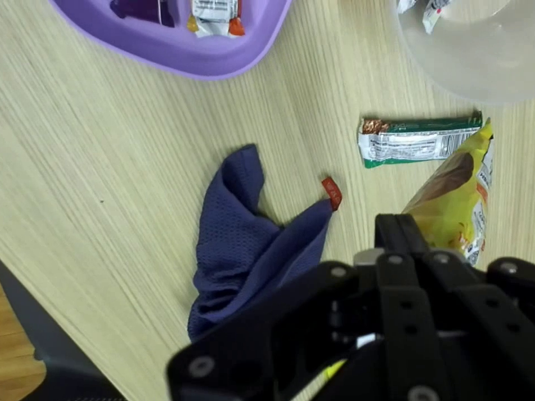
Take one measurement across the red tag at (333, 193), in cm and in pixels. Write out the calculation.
Actual size ≈ 3.3 cm
Edge pixels: (327, 177), (338, 205)
Size in the image = sqrt((338 - 327)^2 + (205 - 177)^2) = 30 px
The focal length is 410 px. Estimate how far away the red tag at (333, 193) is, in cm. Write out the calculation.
Distance = focal length * actual size / size in the image = 410 * 3.3 / 30 = 45.1 cm
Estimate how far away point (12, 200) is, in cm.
41.6
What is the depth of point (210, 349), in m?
0.089
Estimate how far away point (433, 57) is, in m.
0.353
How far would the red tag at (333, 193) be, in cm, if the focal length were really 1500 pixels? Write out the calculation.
Distance = focal length * actual size / size in the image = 1500 * 3.3 / 30 = 165.0 cm
